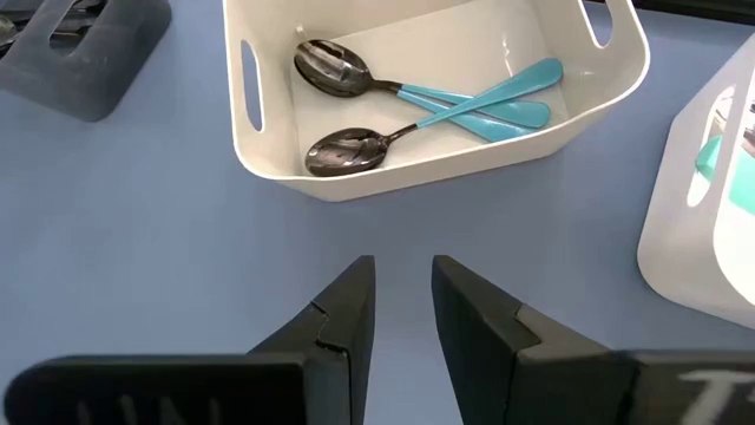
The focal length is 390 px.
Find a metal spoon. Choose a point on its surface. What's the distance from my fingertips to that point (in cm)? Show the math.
Where the fingertips would meet: pixel (414, 276), depth ~ 10.9 cm
Metal spoon: pixel (349, 152), depth ~ 24.4 cm
Ahead = object depth - fingertip depth = 24.4 - 10.9 = 13.5 cm
Right of the fingertips ~ -2.8 cm
Down from the fingertips ~ -5.5 cm
Total distance = sqrt(ahead**2 + right**2 + down**2) = sqrt(13.5**2 + (-2.8)**2 + (-5.5)**2) = 14.8 cm
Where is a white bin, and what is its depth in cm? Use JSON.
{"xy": [450, 45], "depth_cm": 26.9}
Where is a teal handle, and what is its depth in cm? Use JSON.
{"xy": [540, 76], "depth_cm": 24.5}
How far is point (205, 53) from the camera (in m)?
0.312
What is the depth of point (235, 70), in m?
0.207
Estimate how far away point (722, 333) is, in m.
0.206
